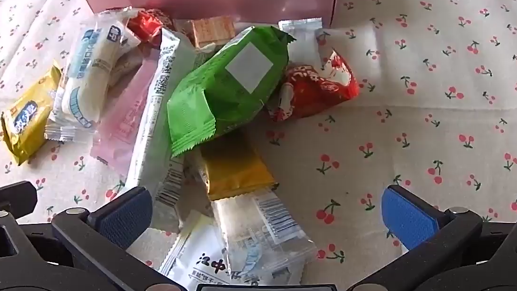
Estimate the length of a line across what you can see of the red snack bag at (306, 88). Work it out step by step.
Real span ≈ 5.4 cm
Endpoints: (278, 98), (352, 72)
Span in pixels = √((352 - 278)² + (98 - 72)²) = 78 px
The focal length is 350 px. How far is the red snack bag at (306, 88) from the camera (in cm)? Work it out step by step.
Depth = focal length × real span / span in pixels = 350 × 5.4 / 78 = 24.2 cm
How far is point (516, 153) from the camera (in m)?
0.222
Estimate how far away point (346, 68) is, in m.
0.241
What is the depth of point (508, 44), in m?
0.276
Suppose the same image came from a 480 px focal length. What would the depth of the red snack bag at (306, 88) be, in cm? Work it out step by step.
Depth = focal length × real span / span in pixels = 480 × 5.4 / 78 = 33.2 cm
